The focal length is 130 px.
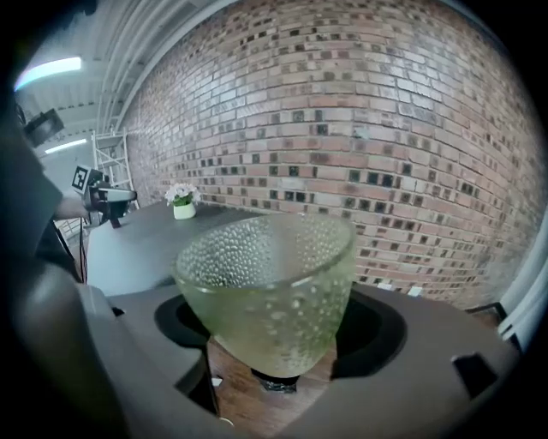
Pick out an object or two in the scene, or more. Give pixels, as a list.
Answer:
- cup (270, 287)

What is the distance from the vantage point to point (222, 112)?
578 millimetres

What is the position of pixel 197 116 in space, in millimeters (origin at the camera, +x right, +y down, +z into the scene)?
(-493, -657, 642)

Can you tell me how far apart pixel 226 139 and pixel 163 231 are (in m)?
0.590

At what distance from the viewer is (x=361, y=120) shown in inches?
14.79

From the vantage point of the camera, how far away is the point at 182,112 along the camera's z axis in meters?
0.673

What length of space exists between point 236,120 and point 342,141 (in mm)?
524

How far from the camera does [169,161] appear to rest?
91.3cm

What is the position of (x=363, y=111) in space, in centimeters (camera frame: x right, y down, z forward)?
(35.2, -41.1, 35.8)

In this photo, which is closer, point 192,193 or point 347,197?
point 347,197

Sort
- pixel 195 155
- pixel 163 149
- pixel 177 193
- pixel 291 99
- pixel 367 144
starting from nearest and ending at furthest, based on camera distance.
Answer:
pixel 367 144 → pixel 291 99 → pixel 177 193 → pixel 195 155 → pixel 163 149

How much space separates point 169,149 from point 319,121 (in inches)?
46.07

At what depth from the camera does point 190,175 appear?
859mm

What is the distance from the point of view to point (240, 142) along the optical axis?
61.2cm

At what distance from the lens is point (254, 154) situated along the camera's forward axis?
609 millimetres

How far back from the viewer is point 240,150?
630 mm

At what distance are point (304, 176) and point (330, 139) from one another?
0.627ft
